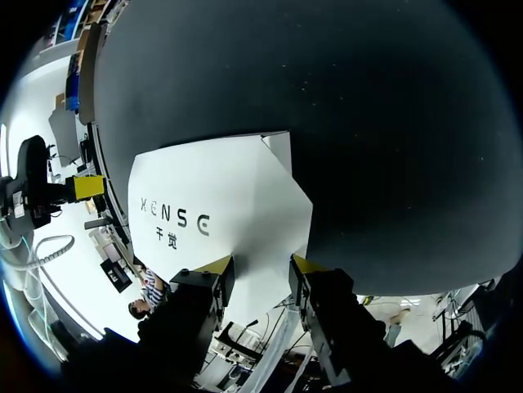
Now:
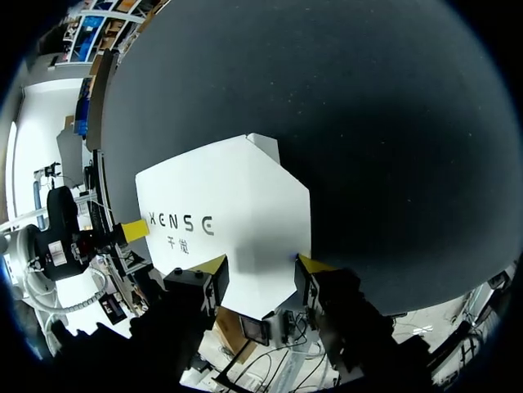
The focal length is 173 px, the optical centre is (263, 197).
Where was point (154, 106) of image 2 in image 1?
[148, 83]
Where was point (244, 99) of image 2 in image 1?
[251, 82]
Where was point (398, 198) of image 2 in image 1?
[401, 203]
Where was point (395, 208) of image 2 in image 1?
[397, 211]
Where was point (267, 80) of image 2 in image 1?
[277, 62]
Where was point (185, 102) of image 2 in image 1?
[182, 81]
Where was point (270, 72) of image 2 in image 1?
[281, 53]
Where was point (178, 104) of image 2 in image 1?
[174, 82]
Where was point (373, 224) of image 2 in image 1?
[375, 223]
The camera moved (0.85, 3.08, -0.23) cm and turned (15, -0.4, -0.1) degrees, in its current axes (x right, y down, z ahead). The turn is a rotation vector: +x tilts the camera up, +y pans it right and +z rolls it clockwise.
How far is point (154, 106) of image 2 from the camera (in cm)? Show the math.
Same point in image 1: (148, 83)
Lens distortion: too large to triangulate
Depth by eye ≈ 21.4 cm
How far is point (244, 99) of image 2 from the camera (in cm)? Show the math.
Same point in image 1: (251, 82)
Lens distortion: too large to triangulate
Depth by eye ≈ 14.3 cm
